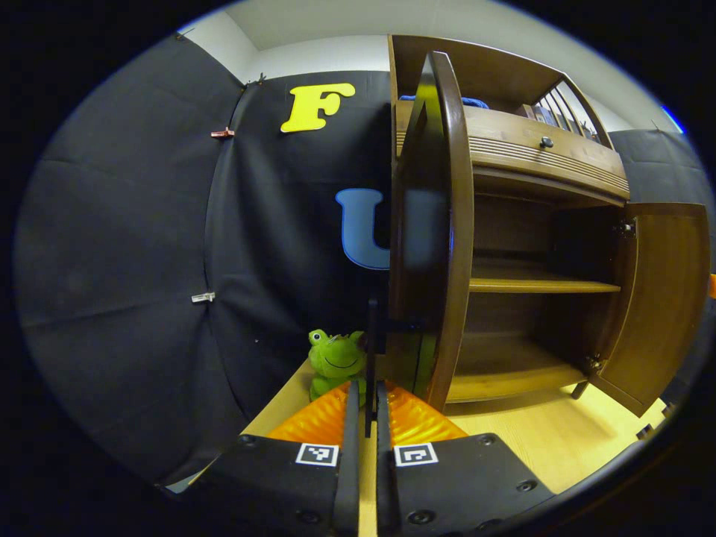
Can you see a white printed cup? no
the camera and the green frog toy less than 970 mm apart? yes
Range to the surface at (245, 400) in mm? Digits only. 851
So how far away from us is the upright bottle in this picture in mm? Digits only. not in this picture
